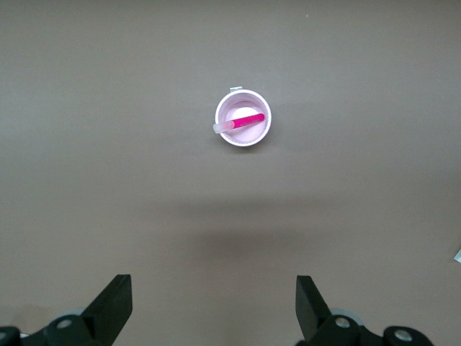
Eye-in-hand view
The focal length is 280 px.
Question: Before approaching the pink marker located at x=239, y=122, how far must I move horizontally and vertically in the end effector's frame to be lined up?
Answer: Go 2.1cm to the right and 12.5cm up.

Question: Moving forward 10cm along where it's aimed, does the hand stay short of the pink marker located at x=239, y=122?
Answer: Yes.

